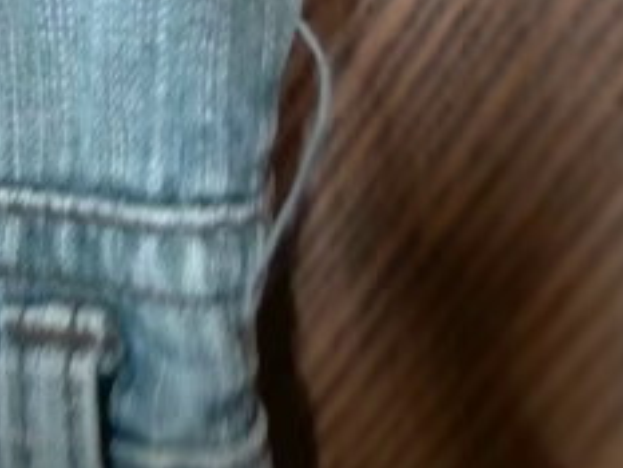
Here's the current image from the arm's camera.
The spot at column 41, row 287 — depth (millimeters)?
82
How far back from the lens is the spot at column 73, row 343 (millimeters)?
79
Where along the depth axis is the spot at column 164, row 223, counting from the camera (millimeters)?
78
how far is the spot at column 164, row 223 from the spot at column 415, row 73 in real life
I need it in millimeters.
31
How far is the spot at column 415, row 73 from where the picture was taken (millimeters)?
90
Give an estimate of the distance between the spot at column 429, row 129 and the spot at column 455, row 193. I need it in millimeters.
7
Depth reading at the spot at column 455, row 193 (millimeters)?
92
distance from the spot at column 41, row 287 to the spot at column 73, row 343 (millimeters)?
7
